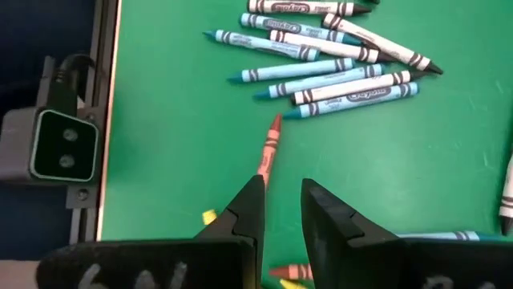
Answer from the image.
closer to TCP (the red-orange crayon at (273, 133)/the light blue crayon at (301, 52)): the red-orange crayon
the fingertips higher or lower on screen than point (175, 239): higher
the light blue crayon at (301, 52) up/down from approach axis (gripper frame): up: 5.2 cm
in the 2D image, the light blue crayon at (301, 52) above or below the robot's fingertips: above
